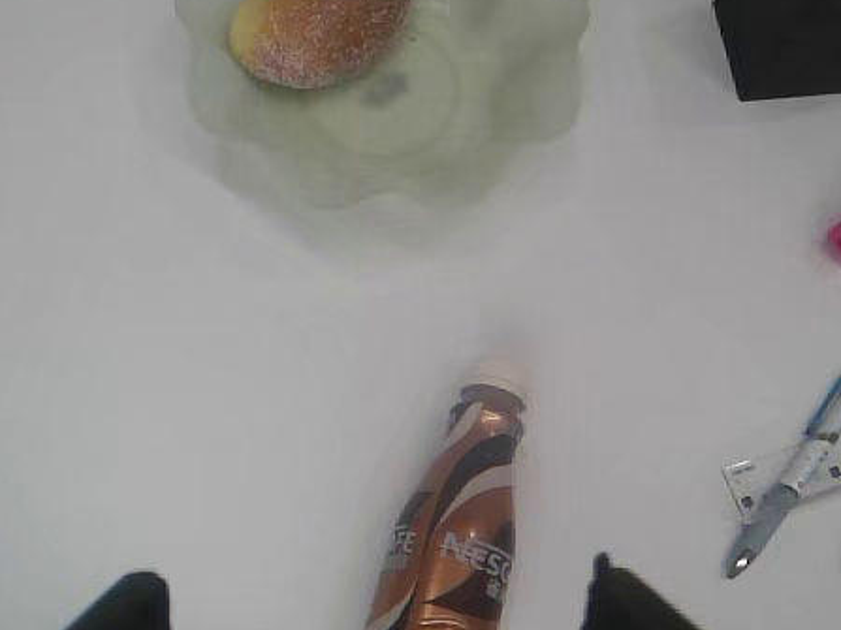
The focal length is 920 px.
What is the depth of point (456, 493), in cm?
41.9
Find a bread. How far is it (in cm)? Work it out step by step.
Pixel: (307, 29)
Opposite edges: (230, 30), (403, 30)
Span in pixels = 403 - 230 = 173 px
Actual span ≈ 9.5 cm
Distance from the camera = focal length · actual span / span in pixels = 920 · 9.5 / 173 = 50.5 cm
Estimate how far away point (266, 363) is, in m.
0.48
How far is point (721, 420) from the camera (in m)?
0.49
